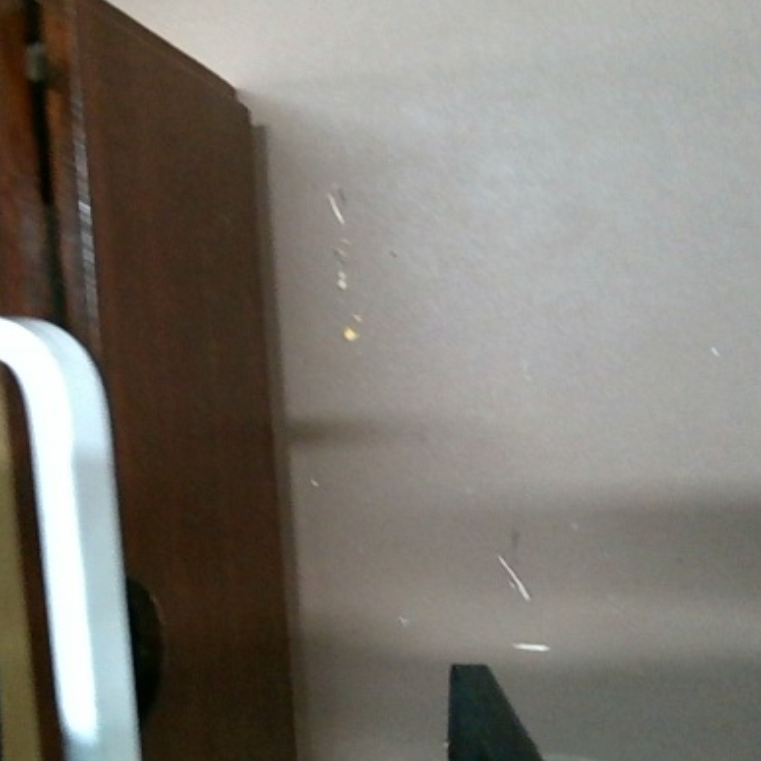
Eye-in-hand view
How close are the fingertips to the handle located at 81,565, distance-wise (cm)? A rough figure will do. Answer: 5
